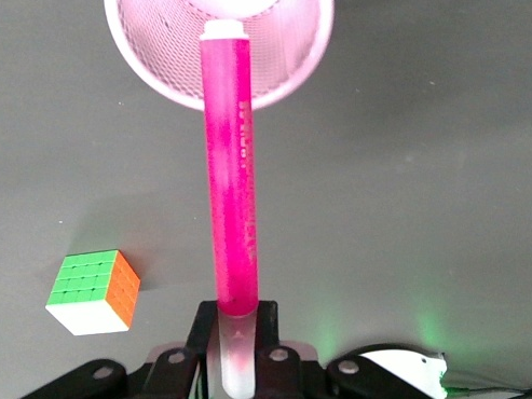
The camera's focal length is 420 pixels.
I'm curious how wide the pink marker is. Measure in cm. Leave out the unit. -> 1.4
longest dimension the pink marker
Measure in cm. Leave out the unit. -> 9.8
How far is the pink marker from me, looking through this camera in cm? Leave out the unit. -> 12.3
